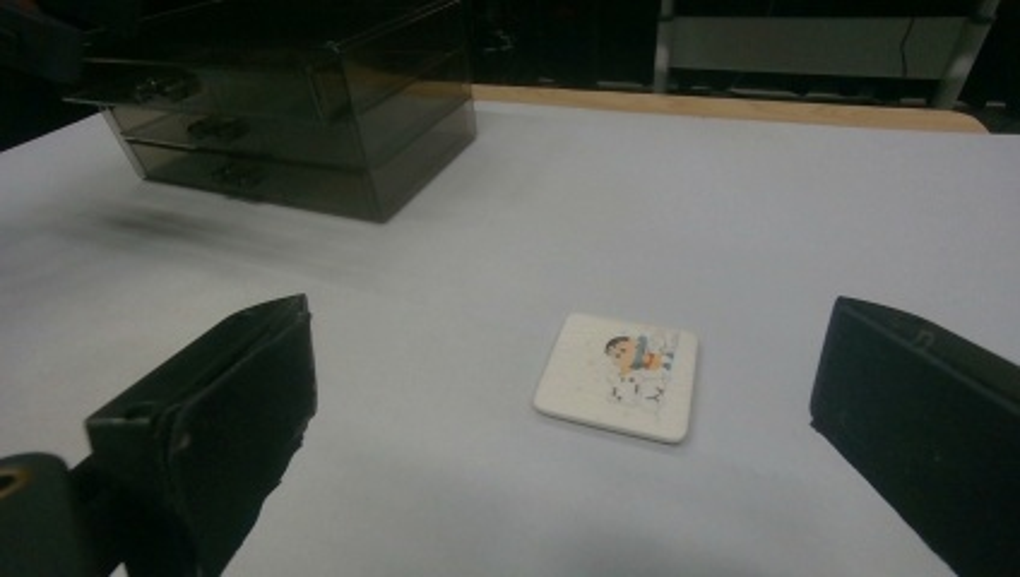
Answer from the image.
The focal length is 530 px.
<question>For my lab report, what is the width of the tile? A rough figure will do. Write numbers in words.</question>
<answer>six centimetres</answer>
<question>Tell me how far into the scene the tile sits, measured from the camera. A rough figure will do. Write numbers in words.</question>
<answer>twenty-one centimetres</answer>
